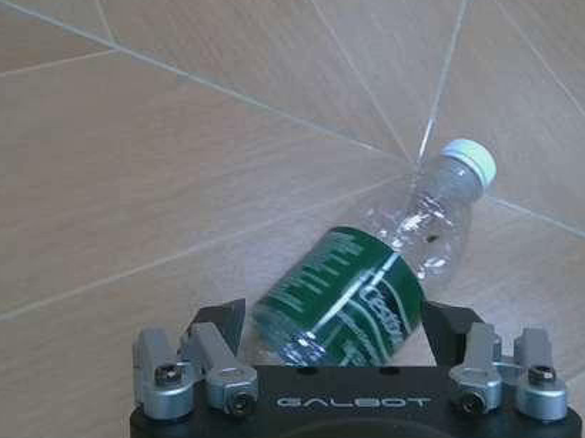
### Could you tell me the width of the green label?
approximately 5.5 centimeters

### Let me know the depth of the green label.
approximately 22.9 centimeters

